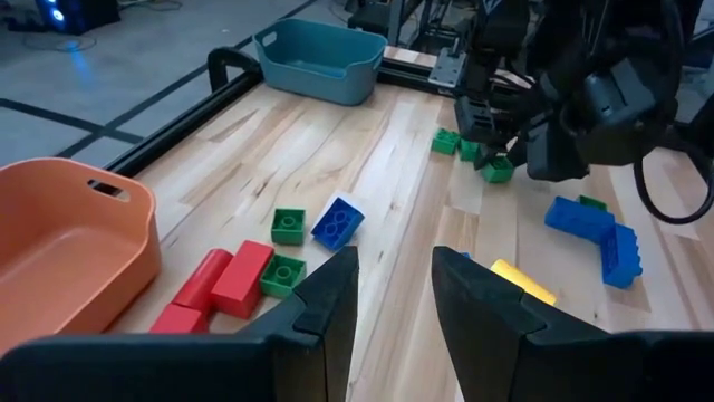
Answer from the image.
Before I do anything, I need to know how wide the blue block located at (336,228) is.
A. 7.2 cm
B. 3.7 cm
B. 3.7 cm
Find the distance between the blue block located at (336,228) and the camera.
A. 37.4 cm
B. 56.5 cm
A. 37.4 cm
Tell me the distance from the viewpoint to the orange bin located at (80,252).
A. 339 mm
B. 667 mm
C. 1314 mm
A. 339 mm
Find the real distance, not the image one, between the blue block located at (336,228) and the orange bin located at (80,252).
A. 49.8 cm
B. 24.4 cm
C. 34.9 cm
B. 24.4 cm
